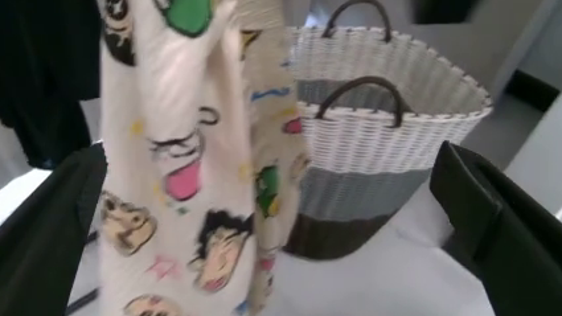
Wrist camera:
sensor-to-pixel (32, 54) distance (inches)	20.7
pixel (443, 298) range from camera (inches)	41.5
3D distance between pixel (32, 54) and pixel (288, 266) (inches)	28.9
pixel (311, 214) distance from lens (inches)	36.8
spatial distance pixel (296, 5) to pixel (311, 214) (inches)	37.0
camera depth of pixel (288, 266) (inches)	41.2
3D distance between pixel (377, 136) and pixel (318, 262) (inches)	16.4
